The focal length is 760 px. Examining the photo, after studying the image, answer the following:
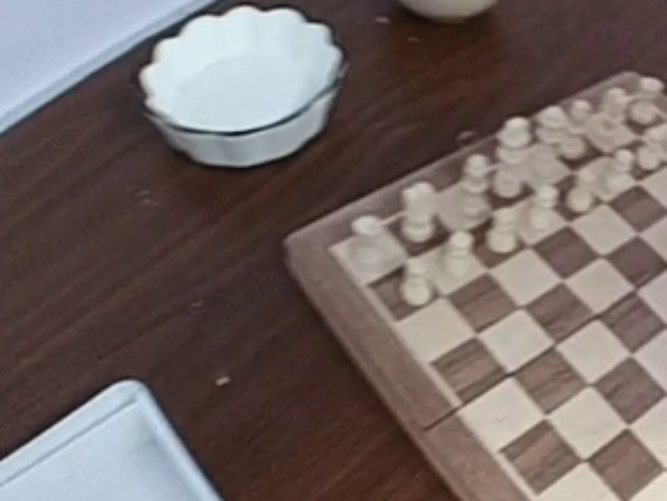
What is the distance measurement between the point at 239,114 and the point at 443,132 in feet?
0.48

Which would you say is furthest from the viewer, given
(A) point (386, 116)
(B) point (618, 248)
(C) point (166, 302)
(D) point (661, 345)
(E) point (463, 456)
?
(A) point (386, 116)

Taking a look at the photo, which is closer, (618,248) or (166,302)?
(618,248)

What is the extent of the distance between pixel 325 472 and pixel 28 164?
1.045ft

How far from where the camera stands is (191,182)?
20.01 inches

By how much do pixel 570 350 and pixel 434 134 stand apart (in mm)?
199

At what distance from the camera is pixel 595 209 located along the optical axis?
44.1 cm

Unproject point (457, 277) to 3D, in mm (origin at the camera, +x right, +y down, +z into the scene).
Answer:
(68, 15, 418)

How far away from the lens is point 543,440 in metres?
0.36

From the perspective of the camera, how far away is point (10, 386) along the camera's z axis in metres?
0.42

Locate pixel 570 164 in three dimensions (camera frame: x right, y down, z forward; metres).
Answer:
(0.150, -0.055, 0.465)

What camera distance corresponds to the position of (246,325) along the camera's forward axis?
1.435 feet

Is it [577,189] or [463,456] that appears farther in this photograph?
[577,189]

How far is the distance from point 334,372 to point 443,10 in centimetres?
30.7

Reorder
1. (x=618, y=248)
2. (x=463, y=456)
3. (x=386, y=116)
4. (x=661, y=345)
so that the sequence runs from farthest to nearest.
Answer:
(x=386, y=116) → (x=618, y=248) → (x=661, y=345) → (x=463, y=456)

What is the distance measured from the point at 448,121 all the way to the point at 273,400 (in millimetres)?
238

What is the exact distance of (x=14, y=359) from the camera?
43.2cm

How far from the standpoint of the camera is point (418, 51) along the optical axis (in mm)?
579

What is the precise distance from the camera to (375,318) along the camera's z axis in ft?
1.33

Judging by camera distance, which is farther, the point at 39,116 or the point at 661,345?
the point at 39,116

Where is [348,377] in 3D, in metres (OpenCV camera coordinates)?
(0.007, 0.069, 0.413)

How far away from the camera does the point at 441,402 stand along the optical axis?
1.223ft

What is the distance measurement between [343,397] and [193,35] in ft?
0.97
